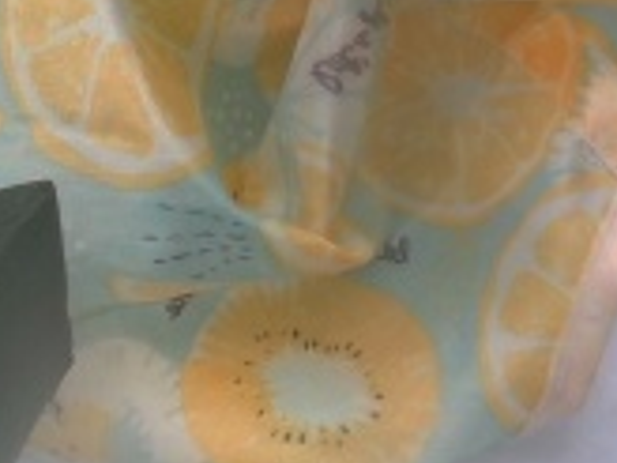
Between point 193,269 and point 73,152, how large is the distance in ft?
0.08

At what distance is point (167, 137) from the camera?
0.12 meters

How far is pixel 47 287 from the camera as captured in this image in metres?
0.09

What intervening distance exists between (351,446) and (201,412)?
2.8cm

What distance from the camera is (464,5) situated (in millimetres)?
141

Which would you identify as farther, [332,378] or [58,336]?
[332,378]

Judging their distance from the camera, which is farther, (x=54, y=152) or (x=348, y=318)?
(x=348, y=318)

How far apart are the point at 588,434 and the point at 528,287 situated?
0.144 ft

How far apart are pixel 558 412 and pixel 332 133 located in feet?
0.20

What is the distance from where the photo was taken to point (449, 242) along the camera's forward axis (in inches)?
5.77

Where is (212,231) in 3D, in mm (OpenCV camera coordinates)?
(-14, 0, 120)

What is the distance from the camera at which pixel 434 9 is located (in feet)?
0.45

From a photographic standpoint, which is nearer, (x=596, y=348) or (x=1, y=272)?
(x=1, y=272)

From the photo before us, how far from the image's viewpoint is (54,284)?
0.10 m

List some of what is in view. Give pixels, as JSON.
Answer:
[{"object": "fabric bag", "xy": [344, 280]}]

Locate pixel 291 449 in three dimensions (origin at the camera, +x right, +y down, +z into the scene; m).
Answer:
(-0.003, 0.038, 0.146)

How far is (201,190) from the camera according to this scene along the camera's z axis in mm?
117

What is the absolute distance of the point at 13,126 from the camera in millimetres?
127
